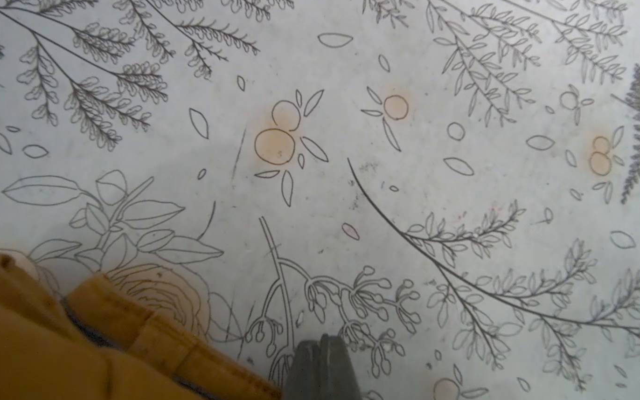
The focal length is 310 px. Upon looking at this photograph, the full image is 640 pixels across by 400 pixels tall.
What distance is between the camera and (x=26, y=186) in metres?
0.09

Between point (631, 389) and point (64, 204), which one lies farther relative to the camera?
point (631, 389)

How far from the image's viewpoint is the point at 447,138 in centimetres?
10.4

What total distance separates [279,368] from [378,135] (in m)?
0.07

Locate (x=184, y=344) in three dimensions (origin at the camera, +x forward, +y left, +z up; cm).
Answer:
(9.0, 3.8, -3.7)

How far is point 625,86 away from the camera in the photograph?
11.0 cm

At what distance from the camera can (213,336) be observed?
3.64 inches

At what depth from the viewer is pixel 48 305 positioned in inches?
3.30

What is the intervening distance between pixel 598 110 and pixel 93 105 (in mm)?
167

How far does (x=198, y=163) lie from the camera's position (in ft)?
0.32

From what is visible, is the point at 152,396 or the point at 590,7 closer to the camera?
the point at 152,396

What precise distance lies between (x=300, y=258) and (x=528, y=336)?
0.08 m

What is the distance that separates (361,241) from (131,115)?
0.08 metres

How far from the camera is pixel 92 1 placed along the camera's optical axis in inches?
3.59

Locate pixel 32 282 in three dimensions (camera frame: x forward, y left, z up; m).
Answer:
(0.085, 0.077, -0.020)

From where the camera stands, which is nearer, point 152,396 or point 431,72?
point 152,396

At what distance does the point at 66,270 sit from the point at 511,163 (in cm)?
14.3

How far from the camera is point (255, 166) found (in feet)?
0.31

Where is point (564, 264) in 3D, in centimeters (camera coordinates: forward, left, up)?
(10.9, -8.2, -2.0)

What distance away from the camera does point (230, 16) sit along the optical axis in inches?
3.76

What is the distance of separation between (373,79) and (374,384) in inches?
3.48
